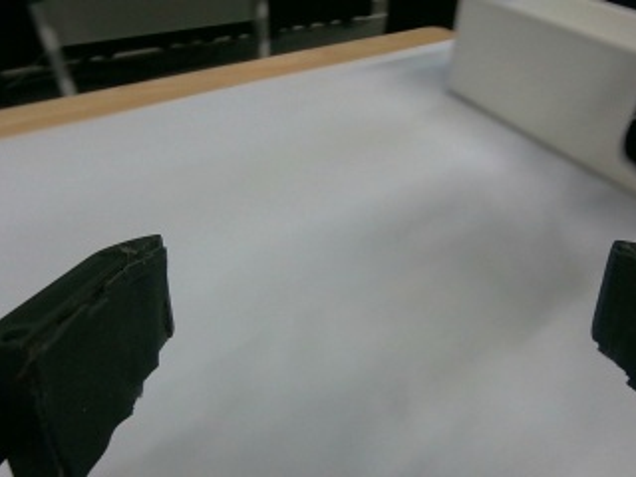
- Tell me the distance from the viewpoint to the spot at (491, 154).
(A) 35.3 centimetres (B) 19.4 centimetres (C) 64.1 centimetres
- (A) 35.3 centimetres
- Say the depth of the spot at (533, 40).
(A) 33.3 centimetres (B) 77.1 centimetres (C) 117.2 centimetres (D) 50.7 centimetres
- (A) 33.3 centimetres
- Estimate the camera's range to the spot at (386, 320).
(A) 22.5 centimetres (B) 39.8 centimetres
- (A) 22.5 centimetres
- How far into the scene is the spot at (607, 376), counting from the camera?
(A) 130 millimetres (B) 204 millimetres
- (B) 204 millimetres
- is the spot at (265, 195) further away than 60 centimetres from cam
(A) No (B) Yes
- (A) No
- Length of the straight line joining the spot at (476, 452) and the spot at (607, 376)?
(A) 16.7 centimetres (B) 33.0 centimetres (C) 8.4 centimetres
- (C) 8.4 centimetres
